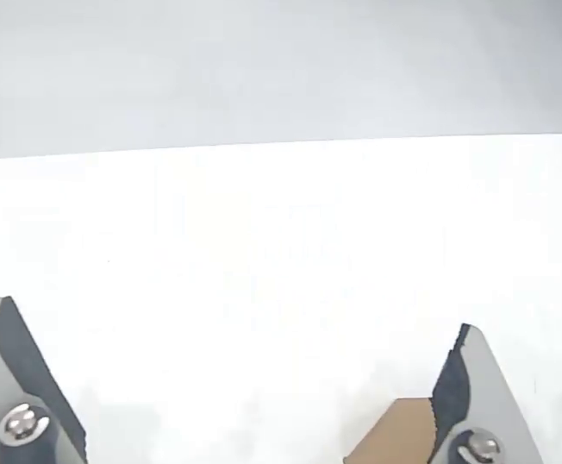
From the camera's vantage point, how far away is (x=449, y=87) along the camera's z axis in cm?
163.9

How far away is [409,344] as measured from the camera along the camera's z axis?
38.4 cm

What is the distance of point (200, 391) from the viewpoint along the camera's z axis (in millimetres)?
289

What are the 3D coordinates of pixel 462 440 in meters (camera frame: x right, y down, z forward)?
(0.035, 0.039, 0.075)

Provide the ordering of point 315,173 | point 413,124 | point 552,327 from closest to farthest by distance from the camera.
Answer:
point 315,173, point 552,327, point 413,124

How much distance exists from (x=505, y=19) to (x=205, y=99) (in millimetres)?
1535

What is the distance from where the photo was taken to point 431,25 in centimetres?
174.4

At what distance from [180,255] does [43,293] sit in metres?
0.103

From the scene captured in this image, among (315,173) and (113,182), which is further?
(315,173)

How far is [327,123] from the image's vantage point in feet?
4.372

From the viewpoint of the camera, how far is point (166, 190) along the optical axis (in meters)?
0.342

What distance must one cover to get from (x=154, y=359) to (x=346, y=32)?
148.7 centimetres

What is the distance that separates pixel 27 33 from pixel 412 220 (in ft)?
3.616

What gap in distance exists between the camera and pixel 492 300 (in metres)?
0.448

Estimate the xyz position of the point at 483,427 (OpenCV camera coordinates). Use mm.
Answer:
(43, 40, 82)

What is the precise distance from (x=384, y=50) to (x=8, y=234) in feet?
5.026

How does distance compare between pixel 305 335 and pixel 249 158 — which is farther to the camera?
pixel 249 158

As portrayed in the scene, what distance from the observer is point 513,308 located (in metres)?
0.456

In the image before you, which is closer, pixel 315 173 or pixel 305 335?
pixel 305 335

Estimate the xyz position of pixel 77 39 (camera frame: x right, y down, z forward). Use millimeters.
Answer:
(-526, -496, 1114)

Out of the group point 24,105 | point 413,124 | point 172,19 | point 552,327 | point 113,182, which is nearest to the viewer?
point 113,182

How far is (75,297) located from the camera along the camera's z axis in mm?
279

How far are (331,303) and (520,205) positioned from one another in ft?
0.996
